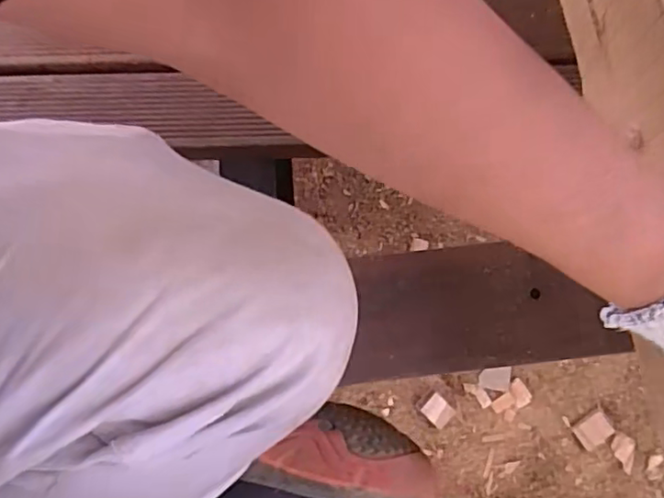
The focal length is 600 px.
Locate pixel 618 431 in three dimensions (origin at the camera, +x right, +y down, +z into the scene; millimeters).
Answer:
(618, 391, 1275)

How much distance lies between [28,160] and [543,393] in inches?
47.85

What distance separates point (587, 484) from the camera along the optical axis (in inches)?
49.77

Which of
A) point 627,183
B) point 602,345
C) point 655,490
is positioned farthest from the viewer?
point 655,490

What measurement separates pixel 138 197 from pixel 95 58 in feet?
0.872

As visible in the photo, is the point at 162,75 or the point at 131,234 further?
the point at 162,75

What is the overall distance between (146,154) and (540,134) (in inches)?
9.00

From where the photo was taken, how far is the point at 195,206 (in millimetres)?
326

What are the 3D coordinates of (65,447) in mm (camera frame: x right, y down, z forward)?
(-130, 97, 325)

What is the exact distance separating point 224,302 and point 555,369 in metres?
1.183

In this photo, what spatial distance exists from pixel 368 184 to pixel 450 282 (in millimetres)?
980

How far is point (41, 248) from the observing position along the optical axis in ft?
1.020

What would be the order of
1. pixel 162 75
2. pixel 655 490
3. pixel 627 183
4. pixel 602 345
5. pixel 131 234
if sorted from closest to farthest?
pixel 627 183
pixel 131 234
pixel 602 345
pixel 162 75
pixel 655 490

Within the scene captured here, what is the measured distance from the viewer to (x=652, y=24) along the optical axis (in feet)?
0.985

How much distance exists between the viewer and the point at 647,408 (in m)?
1.310

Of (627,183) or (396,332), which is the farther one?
(396,332)

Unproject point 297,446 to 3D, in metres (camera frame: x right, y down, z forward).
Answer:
(-0.022, 0.133, 0.430)

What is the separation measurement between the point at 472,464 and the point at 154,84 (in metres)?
1.086

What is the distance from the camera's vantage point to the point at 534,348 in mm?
424

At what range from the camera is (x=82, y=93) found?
0.531m

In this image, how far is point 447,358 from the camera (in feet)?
1.409

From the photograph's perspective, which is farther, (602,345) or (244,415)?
(602,345)

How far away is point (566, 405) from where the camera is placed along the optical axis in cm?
130.6
